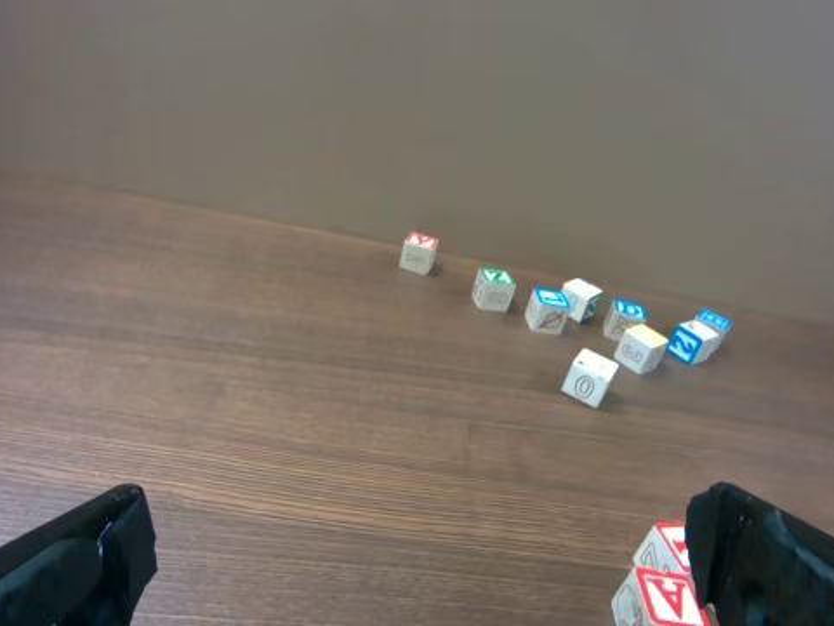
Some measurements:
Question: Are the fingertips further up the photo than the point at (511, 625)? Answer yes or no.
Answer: yes

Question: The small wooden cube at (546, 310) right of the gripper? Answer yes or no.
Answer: yes

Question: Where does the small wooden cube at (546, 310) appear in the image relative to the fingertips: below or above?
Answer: above

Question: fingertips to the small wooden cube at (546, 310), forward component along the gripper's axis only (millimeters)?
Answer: approximately 393 mm

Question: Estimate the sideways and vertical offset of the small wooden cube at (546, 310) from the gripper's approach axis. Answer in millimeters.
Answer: right: 105 mm; down: 151 mm

